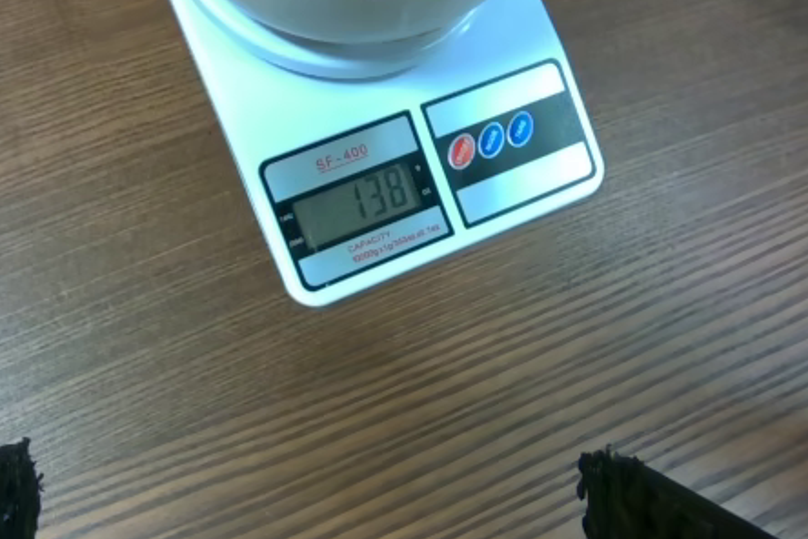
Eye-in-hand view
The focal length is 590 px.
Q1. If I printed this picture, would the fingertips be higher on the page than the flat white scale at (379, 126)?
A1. No.

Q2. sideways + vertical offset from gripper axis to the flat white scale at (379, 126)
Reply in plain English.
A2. Jog 2.2 cm to the right and 1.9 cm up.

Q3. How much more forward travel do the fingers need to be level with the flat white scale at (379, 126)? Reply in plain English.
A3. The flat white scale at (379, 126): 17.4 cm.

